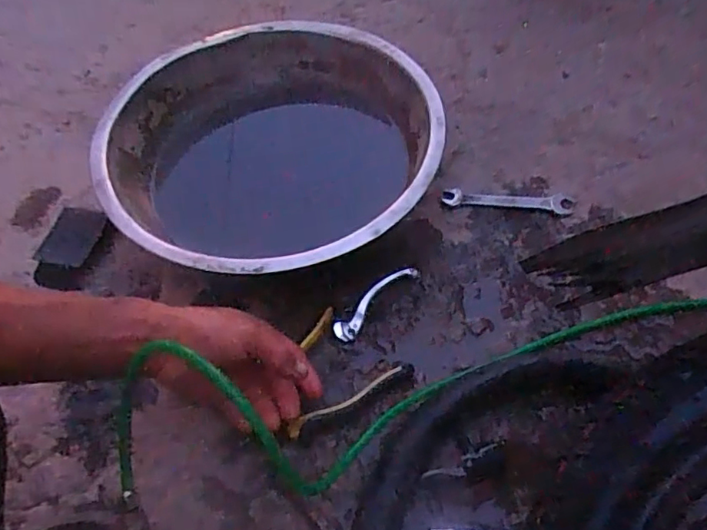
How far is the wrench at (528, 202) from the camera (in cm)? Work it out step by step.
Opposite edges: (440, 198), (573, 206)
Physical size across the view ~ 15.9 cm
Size in pixels = sqrt((573 - 440)**2 + (206 - 198)**2) = 133 px
Focal length ~ 550 px
Distance from the camera = focal length * physical size / size in pixels = 550 * 15.9 / 133 = 65.8 cm
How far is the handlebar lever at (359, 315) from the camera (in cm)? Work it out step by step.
Opposite edges: (337, 340), (410, 267)
Physical size across the view ~ 11.1 cm
Size in pixels = sqrt((410 - 337)**2 + (340 - 267)**2) = 103 px
Distance from the camera = focal length * physical size / size in pixels = 550 * 11.1 / 103 = 59.3 cm
